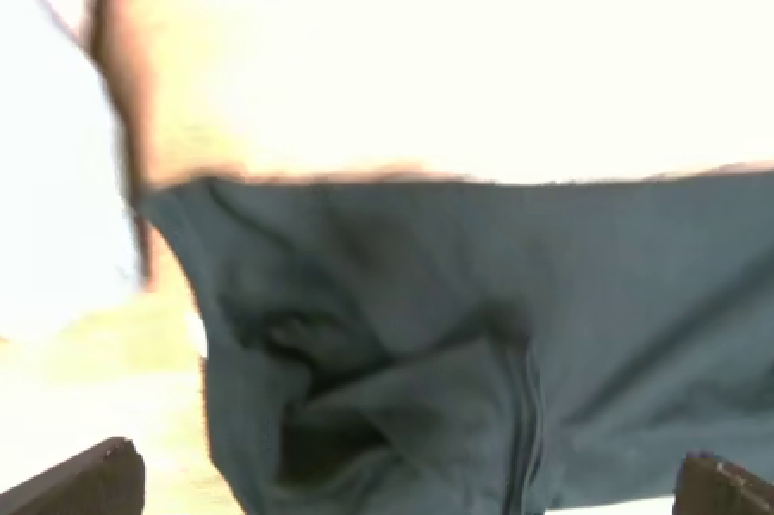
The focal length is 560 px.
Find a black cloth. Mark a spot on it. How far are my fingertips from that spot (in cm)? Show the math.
Where the fingertips would meet: pixel (406, 471), depth ≈ 9.5 cm
Black cloth: pixel (488, 343), depth ≈ 33.6 cm
Forward = object depth − fingertip depth = 33.6 − 9.5 = 24.1 cm
Right of the fingertips ≈ 4.7 cm
Down from the fingertips ≈ 0.8 cm
Total distance = √(forward² + right² + down²) = √(24.1² + 4.7² + 0.8²) = 24.6 cm
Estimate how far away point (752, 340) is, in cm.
32.6
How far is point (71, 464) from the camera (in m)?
0.08
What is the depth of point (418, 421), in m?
0.34
